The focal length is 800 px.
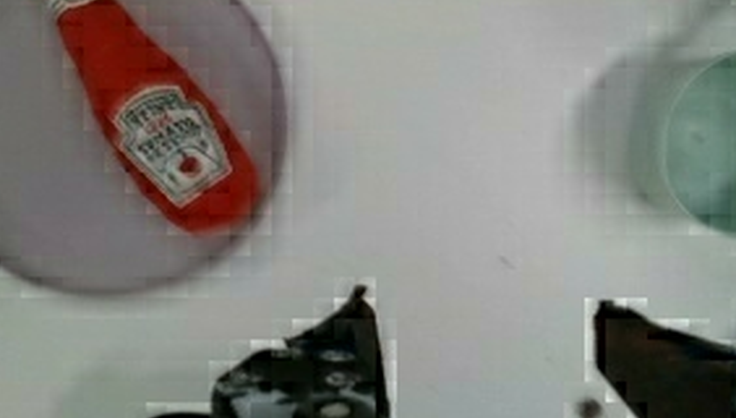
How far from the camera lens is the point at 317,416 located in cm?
10.9

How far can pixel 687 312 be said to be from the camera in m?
0.592

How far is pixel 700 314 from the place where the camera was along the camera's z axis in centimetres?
59.2

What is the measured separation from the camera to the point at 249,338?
57.8 centimetres

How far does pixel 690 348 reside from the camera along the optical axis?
0.147 metres
